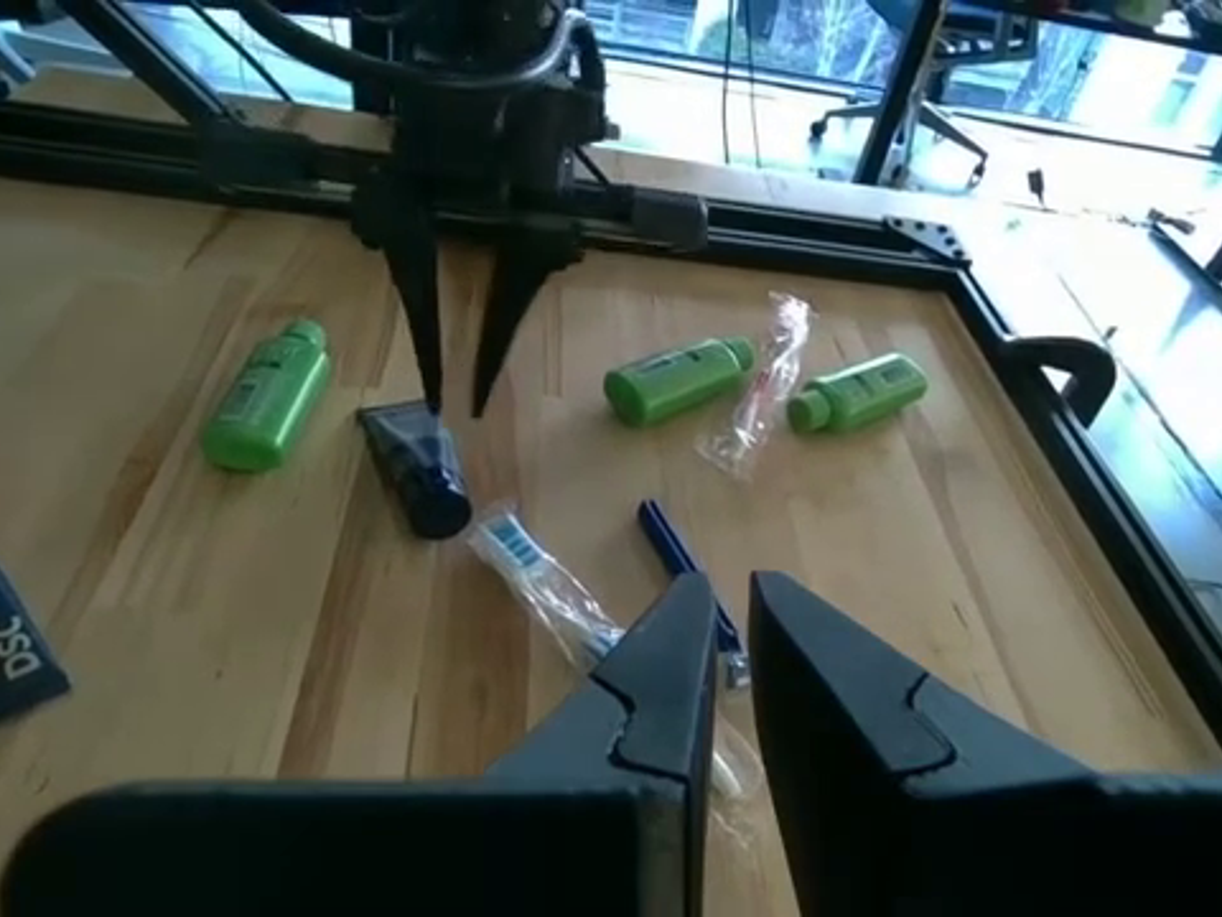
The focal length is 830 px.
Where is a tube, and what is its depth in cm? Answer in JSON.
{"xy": [406, 434], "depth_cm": 40.3}
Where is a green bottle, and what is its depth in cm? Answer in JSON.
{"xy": [253, 431], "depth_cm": 38.2}
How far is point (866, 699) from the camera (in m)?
0.070
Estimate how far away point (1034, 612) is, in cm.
42.1
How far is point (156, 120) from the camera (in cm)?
59.5
